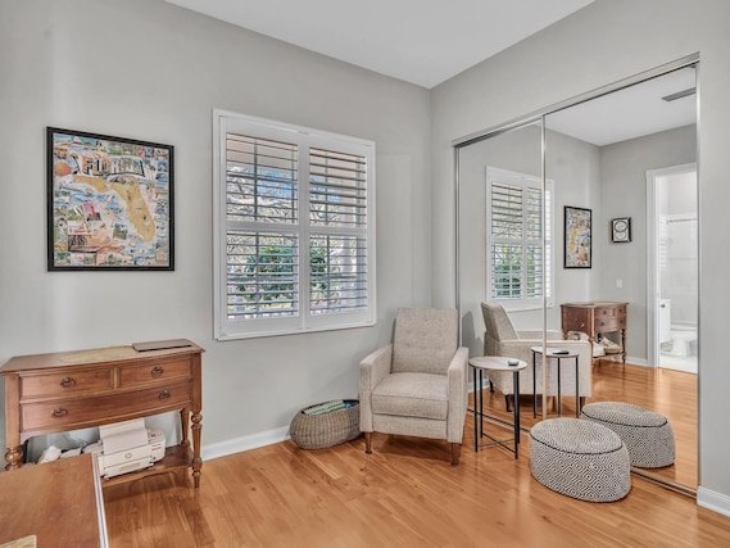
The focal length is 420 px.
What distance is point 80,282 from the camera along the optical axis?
2.36 metres

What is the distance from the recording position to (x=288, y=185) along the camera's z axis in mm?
3080

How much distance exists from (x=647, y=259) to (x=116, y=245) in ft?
10.3

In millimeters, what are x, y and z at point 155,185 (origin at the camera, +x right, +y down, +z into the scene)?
(-1277, -541, 2566)

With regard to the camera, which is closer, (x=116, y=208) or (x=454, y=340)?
(x=116, y=208)

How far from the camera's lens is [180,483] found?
245 cm

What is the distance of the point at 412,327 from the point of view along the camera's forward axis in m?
3.43

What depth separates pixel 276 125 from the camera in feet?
9.97

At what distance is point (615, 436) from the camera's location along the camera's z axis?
234 cm

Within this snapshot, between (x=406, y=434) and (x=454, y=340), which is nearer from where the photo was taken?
(x=406, y=434)

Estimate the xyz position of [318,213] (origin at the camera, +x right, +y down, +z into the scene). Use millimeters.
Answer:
(-355, -463, 3239)

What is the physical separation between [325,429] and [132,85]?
2.50 metres

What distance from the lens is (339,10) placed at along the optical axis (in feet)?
8.97

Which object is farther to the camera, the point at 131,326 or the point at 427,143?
the point at 427,143

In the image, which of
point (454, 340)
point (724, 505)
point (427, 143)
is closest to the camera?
point (724, 505)

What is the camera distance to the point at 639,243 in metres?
2.60

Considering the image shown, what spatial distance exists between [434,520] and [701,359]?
1.60 m

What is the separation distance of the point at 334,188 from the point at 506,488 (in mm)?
2340

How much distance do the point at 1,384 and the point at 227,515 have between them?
1342 mm

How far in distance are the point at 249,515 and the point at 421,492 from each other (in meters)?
0.93

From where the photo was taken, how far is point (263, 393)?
2990 millimetres

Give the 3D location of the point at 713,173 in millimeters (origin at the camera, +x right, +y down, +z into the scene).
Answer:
(1758, -505, 2160)

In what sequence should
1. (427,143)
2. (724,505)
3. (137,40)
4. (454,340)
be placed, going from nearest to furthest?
1. (724,505)
2. (137,40)
3. (454,340)
4. (427,143)
